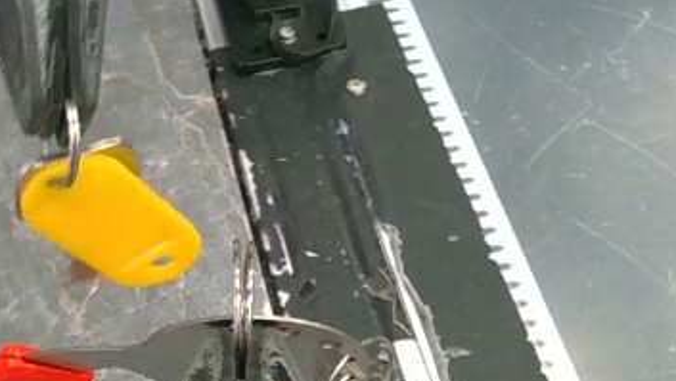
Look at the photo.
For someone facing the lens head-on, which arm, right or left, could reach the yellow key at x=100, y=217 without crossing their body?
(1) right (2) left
1
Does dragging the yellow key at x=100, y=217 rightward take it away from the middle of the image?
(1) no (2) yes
1
